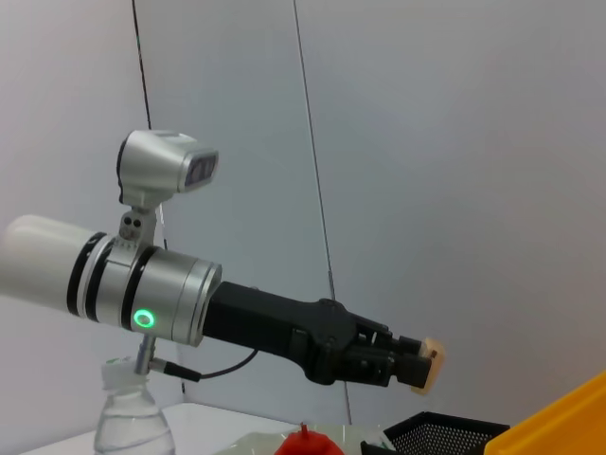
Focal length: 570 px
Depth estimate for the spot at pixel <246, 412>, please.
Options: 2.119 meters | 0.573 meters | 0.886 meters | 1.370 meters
0.886 meters
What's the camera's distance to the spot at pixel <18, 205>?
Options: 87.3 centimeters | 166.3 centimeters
87.3 centimeters
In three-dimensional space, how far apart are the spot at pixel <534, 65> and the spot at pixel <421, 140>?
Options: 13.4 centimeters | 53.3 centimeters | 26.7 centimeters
13.4 centimeters
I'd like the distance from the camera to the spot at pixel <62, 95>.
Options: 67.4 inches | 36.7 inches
36.7 inches
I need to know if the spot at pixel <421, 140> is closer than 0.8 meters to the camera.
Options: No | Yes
Yes
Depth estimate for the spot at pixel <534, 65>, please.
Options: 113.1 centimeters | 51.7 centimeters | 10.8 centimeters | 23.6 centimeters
51.7 centimeters
